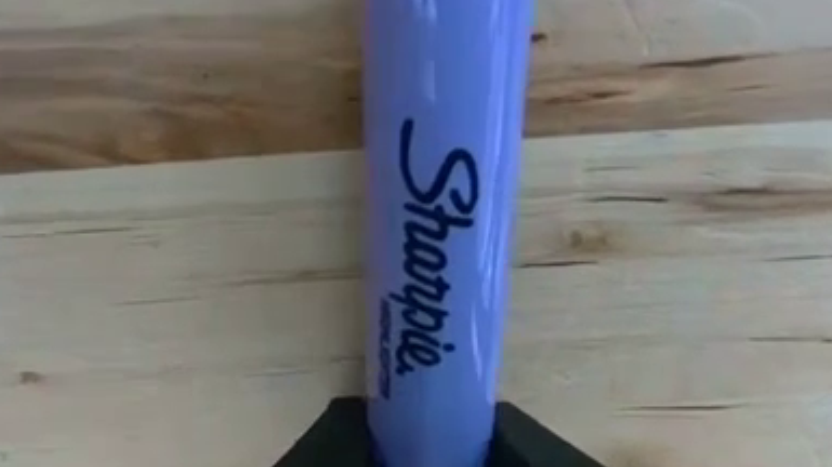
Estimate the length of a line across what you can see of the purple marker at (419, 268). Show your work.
Physical size ~ 1.4 cm
Opposite edges: (368, 267), (508, 271)
Apparent size = sqrt((508 - 368)**2 + (271 - 267)**2) = 140 px
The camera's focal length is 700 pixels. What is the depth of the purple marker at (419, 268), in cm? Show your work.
Distance = focal length * physical size / apparent size = 700 * 1.4 / 140 = 7.0 cm
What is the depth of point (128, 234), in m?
0.069
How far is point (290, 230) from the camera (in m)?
0.070
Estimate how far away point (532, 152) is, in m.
0.068
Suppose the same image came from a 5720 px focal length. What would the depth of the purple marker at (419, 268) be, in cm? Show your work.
Distance = focal length * physical size / apparent size = 5720 * 1.4 / 140 = 57.2 cm
